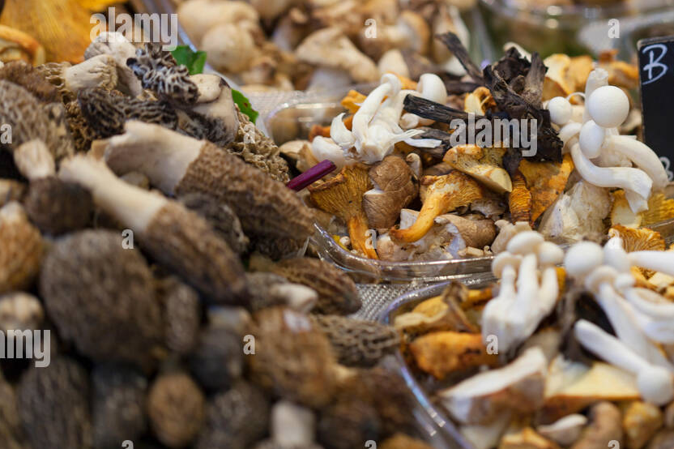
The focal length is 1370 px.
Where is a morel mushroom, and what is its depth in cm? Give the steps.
Pixel: (165, 230)
Opposite edges: (70, 159), (245, 293)
Apparent span = √((245 - 70)² + (293 - 159)²) = 220 px
Actual span ≈ 8.4 cm
Distance = focal length · actual span / apparent span = 1370 · 8.4 / 220 = 52.3 cm
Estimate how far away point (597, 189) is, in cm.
65.3
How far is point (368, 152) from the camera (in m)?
0.652
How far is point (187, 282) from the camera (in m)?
0.523
